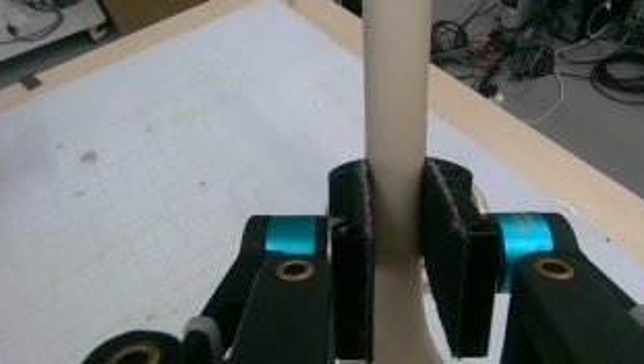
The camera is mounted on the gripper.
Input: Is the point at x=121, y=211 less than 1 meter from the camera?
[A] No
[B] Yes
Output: B
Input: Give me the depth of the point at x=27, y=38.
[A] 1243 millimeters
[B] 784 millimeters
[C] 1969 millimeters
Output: C
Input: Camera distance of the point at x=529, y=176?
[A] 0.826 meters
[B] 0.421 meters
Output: B
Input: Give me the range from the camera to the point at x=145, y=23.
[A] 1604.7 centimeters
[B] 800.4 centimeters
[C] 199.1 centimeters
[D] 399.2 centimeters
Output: C
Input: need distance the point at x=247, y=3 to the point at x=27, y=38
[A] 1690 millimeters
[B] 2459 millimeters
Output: A
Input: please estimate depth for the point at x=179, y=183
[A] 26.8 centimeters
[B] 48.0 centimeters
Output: B
